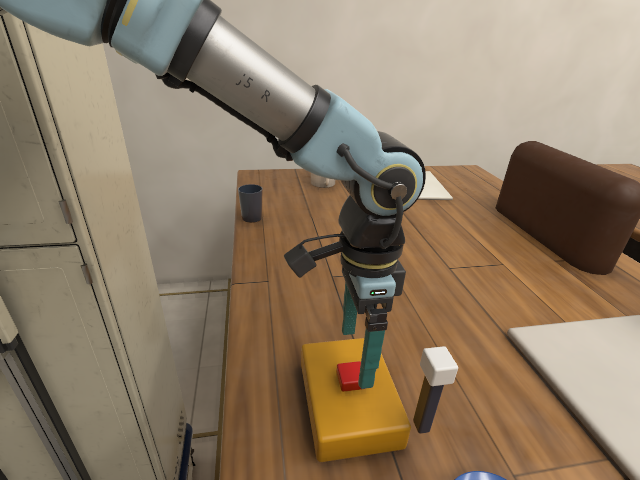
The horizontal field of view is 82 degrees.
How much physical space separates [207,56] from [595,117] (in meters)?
2.303

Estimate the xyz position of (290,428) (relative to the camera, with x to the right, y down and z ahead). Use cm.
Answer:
(-4.0, 25.7, 50.2)

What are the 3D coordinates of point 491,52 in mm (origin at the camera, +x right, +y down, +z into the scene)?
(775, -847, 1664)

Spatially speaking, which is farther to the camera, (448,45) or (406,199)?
(448,45)

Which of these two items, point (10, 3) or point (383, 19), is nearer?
point (10, 3)

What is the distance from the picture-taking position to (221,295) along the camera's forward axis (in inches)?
74.94

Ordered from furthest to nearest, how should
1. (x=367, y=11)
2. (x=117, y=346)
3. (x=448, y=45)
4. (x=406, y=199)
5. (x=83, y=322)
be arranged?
(x=448, y=45)
(x=367, y=11)
(x=117, y=346)
(x=83, y=322)
(x=406, y=199)

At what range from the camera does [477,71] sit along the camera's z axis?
5.562ft

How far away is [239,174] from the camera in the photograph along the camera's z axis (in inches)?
53.20

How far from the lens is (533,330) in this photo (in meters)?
0.663

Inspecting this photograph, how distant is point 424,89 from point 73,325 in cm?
164.0

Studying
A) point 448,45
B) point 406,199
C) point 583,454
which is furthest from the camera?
point 448,45

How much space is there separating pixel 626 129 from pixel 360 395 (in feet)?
7.651

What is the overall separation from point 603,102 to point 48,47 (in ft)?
7.668

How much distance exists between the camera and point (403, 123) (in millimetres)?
1758

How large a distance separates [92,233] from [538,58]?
1978mm

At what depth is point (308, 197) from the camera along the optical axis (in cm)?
119.1

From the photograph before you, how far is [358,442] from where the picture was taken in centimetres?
45.3

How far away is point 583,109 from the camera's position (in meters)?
1.884

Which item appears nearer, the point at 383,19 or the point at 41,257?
the point at 41,257

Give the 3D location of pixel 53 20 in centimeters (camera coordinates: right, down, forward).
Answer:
(-16.3, -13.5, 22.6)

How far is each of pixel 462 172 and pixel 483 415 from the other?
1.121 metres

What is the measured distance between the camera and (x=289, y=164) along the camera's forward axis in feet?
5.779
